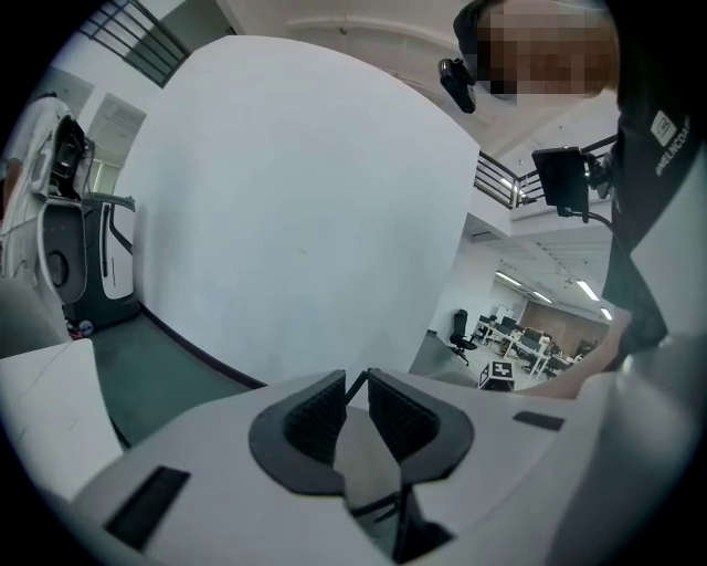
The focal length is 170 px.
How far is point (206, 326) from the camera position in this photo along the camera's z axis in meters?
0.907

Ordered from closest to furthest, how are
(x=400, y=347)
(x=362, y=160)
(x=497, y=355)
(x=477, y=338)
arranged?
(x=362, y=160), (x=400, y=347), (x=497, y=355), (x=477, y=338)

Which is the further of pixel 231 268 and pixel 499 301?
pixel 499 301

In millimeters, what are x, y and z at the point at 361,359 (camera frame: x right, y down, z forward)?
(41, 430, 915)

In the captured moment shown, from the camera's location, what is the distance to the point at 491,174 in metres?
1.858

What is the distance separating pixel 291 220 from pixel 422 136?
872 millimetres

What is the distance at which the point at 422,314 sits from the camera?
2.846 ft

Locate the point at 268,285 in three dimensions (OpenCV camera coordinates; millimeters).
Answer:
(-474, 0, 859)

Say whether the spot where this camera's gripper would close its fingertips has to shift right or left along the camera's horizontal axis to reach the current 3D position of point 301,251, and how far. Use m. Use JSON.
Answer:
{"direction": "left", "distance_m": 0.286}

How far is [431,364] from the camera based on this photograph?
2.171 m

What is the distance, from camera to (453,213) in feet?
2.538

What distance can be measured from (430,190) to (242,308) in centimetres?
125.2

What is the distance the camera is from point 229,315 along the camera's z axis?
891 millimetres

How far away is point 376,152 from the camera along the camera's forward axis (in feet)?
2.405

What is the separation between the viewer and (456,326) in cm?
327.9

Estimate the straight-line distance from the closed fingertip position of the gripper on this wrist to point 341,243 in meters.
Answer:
0.761

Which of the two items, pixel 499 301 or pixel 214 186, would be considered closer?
pixel 214 186

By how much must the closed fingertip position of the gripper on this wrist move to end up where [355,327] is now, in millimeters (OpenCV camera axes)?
(-5, 176, 776)

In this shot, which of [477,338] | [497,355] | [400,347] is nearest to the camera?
[400,347]

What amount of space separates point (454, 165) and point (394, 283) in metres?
0.760

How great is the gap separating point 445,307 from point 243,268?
3.666m

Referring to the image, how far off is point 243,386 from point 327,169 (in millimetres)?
1483

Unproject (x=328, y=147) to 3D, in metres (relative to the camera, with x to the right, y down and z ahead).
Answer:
(-0.139, -0.741, 0.733)

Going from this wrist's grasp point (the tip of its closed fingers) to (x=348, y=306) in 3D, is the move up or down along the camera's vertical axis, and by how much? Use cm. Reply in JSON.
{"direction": "down", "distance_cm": 5.8}

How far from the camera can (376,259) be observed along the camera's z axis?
2.716 ft

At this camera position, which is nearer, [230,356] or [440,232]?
[440,232]

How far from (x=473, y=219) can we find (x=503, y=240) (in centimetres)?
94.9
